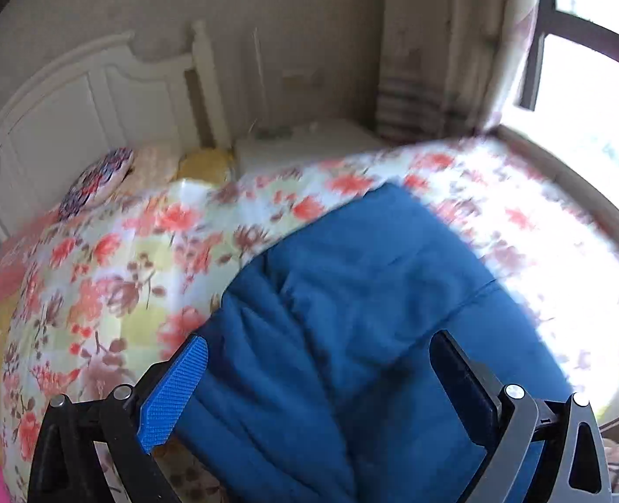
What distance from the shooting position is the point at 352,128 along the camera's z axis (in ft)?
3.645

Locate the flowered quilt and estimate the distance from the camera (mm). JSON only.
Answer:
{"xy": [120, 277], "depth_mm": 298}

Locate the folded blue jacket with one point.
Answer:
(361, 321)

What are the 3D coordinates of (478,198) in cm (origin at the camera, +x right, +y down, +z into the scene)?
(32.7, -10.6, 44.4)

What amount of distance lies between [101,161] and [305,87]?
0.915m

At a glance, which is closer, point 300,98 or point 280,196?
point 280,196

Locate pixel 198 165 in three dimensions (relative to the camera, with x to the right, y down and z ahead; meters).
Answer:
(-0.429, -0.332, 0.950)

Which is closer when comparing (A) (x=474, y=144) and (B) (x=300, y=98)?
(A) (x=474, y=144)

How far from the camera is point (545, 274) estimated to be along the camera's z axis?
29.8cm

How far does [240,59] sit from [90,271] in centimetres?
94.7

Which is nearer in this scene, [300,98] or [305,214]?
[305,214]

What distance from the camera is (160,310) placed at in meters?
0.288

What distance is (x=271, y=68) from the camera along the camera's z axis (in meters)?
0.902

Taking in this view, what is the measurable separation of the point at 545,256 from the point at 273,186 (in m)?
0.512

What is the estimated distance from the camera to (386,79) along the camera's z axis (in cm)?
83.5

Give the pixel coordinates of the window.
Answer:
(588, 81)

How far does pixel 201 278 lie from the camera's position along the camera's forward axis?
1.152 ft

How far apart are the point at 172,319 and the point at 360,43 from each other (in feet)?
4.041

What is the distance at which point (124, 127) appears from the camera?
0.813m

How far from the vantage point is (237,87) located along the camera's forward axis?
2.995 feet
